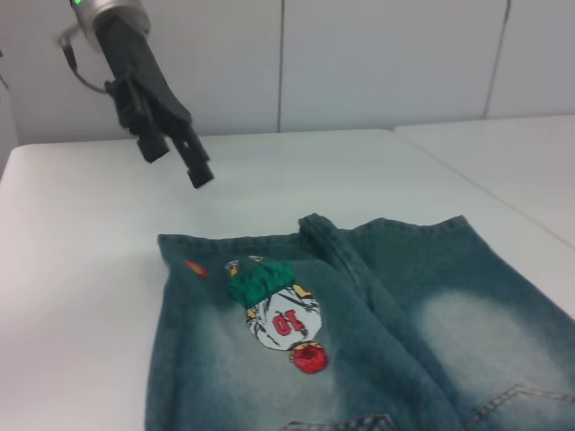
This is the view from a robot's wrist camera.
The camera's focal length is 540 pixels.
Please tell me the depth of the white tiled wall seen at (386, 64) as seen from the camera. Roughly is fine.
around 89 cm
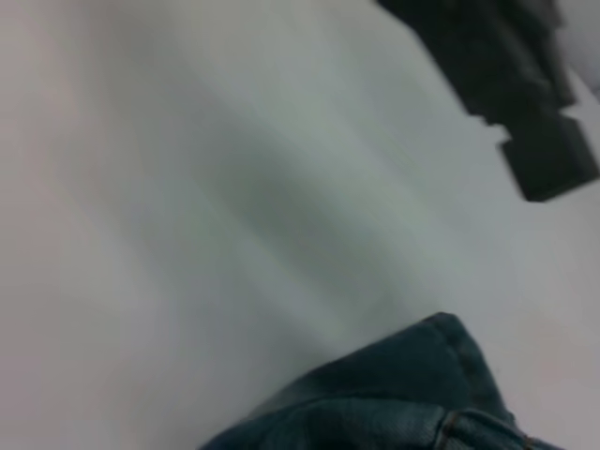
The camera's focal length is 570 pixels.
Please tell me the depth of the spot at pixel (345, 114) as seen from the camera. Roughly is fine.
around 34 cm
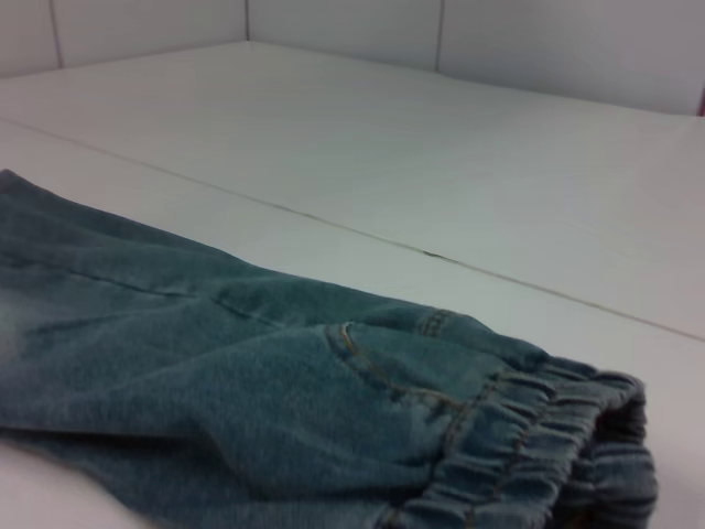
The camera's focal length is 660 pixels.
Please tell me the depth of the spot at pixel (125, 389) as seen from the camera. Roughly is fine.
around 27 cm
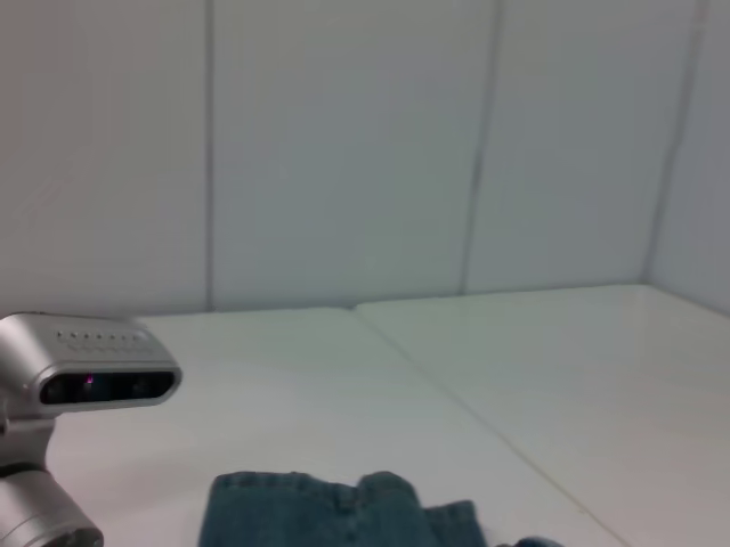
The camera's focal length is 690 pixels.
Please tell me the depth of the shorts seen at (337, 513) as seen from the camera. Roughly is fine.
around 51 cm
